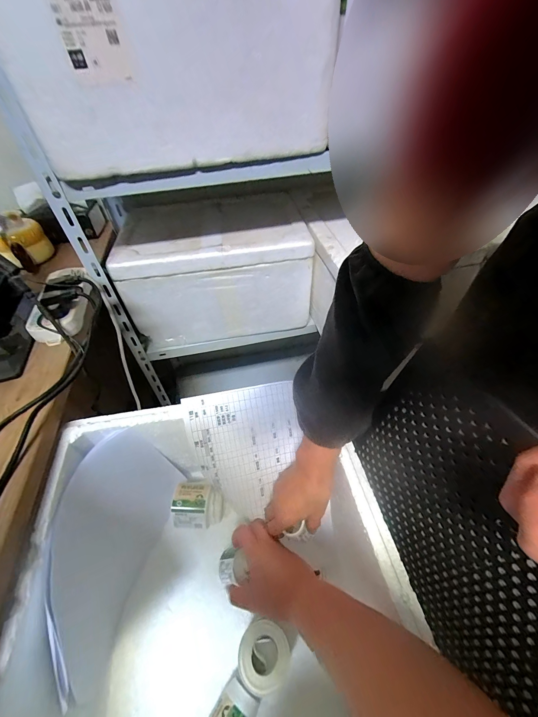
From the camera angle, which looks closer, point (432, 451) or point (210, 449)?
point (432, 451)

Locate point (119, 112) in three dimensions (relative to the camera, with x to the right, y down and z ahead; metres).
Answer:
(-0.202, -0.333, 0.390)

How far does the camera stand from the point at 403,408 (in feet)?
1.066

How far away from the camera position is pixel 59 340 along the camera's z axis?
0.468m

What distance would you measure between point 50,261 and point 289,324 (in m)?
0.575

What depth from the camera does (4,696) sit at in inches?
9.63

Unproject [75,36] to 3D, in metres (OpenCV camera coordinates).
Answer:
(-0.224, -0.373, 0.333)

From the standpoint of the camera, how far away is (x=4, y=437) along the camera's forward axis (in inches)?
13.92

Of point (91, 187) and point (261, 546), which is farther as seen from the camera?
point (91, 187)

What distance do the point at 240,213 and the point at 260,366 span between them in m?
0.616

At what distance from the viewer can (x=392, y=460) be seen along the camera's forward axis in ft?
1.156

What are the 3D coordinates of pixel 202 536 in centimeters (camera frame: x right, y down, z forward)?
(-11.6, 31.0, 50.1)

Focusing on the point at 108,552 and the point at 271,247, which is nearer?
the point at 108,552

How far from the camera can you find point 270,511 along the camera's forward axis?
0.439 metres

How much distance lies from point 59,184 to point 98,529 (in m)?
0.533

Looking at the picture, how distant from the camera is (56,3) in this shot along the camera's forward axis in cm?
30.8

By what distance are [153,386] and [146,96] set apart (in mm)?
661

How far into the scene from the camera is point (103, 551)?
0.436m

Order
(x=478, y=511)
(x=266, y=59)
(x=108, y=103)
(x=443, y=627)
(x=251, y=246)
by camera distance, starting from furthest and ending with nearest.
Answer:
1. (x=251, y=246)
2. (x=266, y=59)
3. (x=108, y=103)
4. (x=443, y=627)
5. (x=478, y=511)

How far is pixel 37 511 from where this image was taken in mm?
329

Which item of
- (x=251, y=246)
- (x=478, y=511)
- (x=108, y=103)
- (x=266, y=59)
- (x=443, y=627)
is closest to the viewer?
(x=478, y=511)

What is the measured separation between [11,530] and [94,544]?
0.541 feet

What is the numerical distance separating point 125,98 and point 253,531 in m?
0.623
